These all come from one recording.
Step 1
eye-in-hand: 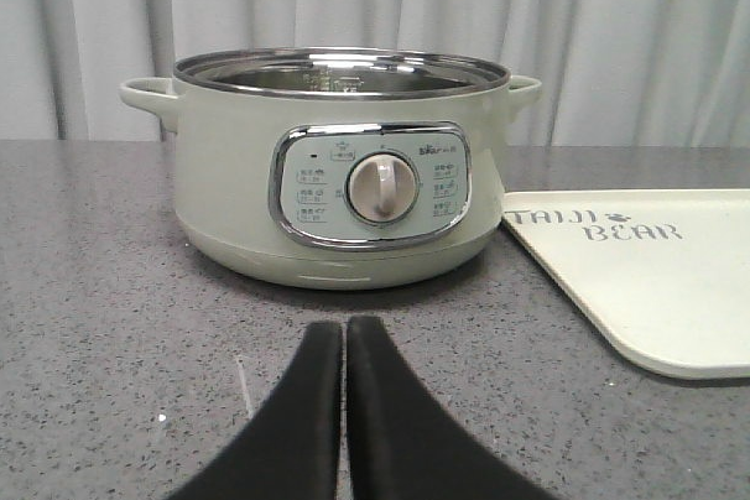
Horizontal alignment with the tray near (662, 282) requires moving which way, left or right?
right

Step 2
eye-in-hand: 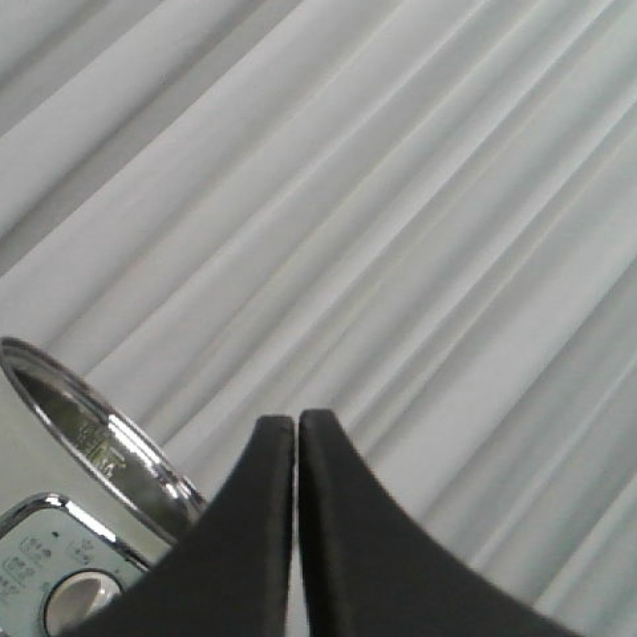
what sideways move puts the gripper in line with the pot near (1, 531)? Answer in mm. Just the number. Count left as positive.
149

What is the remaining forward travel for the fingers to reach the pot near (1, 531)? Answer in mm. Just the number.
176

